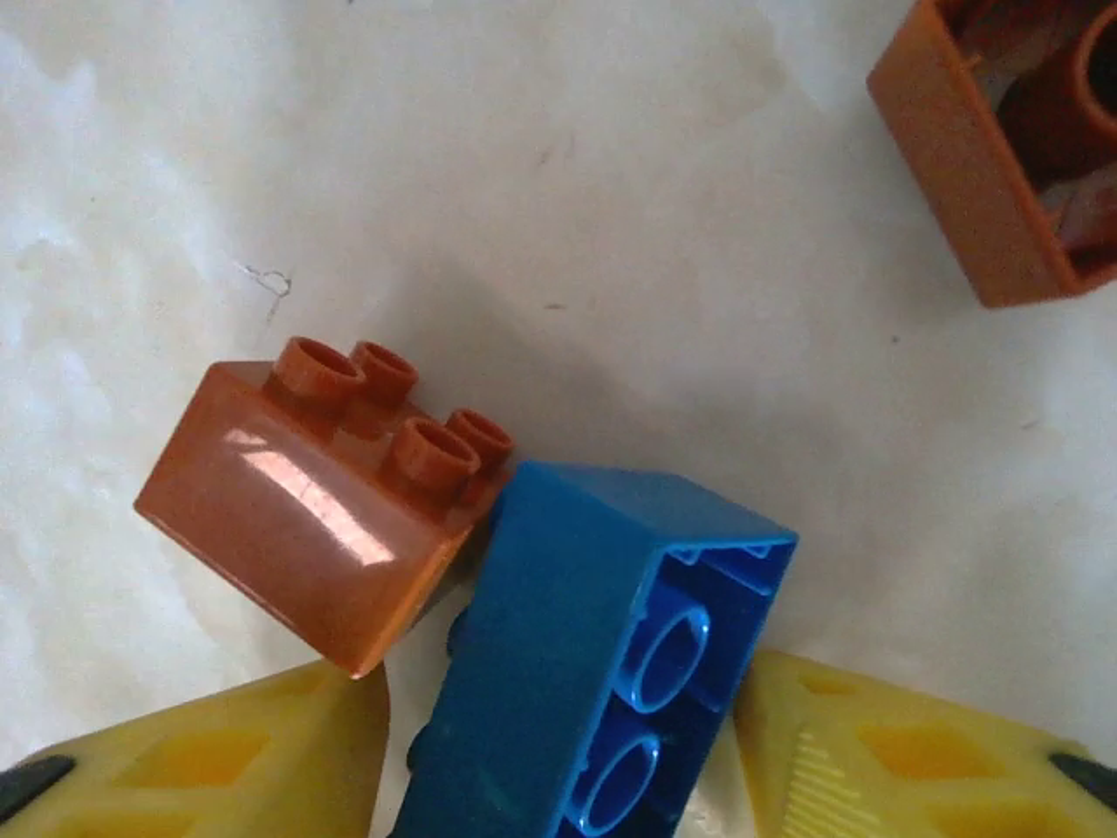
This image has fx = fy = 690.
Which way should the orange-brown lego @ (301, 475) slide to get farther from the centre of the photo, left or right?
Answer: left
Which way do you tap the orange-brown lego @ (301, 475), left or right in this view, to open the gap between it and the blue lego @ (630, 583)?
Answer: left
